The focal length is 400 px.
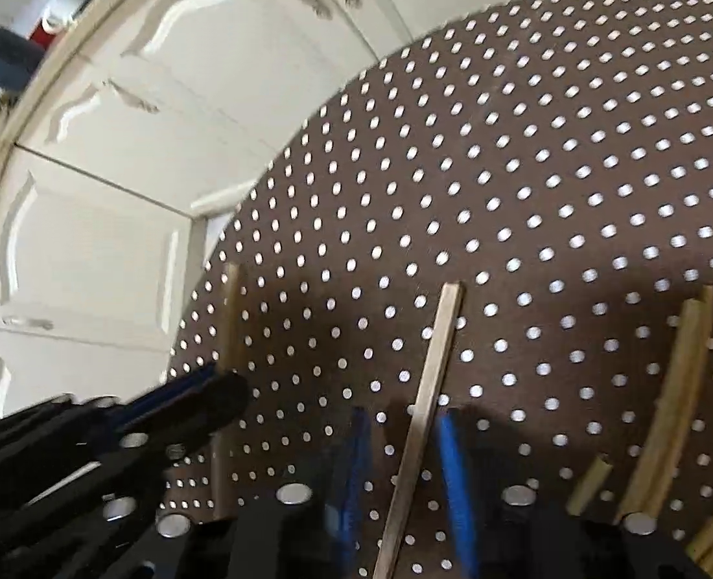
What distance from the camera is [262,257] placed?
0.593 feet

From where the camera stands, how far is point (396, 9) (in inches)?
18.46

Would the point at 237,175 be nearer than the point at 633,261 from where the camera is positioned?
No

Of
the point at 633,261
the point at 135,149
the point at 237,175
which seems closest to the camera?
the point at 633,261

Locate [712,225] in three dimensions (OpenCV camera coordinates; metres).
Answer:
(0.117, -0.025, 0.093)

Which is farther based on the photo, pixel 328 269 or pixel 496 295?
pixel 328 269

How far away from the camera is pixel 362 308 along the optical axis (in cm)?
15.0

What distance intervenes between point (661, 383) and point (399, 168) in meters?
0.124

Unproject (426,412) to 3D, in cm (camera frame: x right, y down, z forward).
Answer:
(2.3, 4.1, 12.9)

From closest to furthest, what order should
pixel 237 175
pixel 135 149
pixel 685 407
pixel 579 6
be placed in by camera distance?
pixel 685 407 → pixel 579 6 → pixel 135 149 → pixel 237 175

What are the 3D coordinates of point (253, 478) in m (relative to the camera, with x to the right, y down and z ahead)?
(-0.048, 0.083, 0.161)

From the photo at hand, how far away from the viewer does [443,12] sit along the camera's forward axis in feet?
1.532

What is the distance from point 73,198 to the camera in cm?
85.9

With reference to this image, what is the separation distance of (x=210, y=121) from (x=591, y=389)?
82.7 cm

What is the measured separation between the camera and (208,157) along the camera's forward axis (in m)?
0.876

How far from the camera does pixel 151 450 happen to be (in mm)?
95

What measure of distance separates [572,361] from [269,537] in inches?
3.93

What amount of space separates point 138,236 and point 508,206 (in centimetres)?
117.9

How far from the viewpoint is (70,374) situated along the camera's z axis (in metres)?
0.825

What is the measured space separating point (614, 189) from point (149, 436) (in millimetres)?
167

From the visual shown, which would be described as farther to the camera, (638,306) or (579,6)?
(579,6)

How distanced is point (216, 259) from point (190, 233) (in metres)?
1.127

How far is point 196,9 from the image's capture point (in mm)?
446
